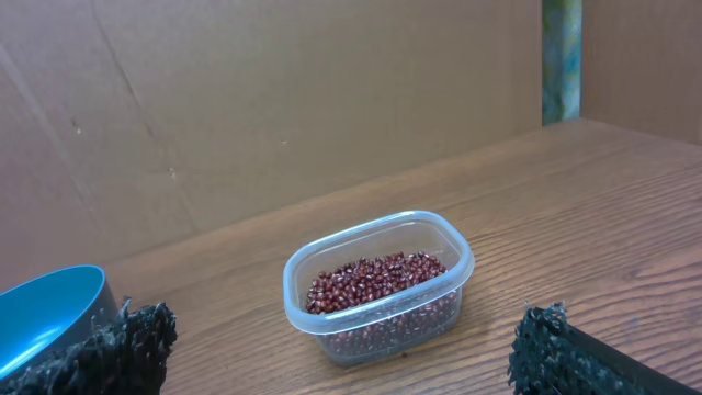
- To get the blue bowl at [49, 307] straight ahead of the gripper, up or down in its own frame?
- down
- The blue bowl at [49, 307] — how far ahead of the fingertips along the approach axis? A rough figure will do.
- 9 in
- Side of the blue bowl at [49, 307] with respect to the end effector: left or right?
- left
